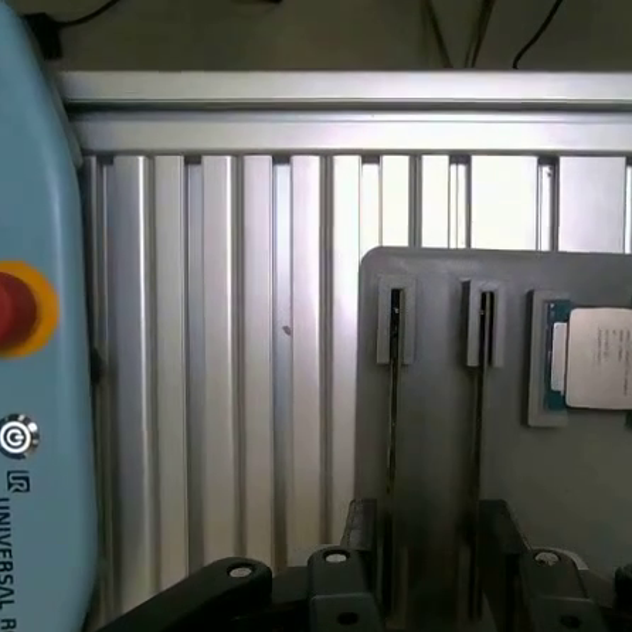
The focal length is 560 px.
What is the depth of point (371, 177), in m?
0.253
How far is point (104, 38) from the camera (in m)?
1.077
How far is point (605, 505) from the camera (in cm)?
24.7
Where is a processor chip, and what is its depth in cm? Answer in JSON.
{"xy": [614, 340], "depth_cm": 23.0}
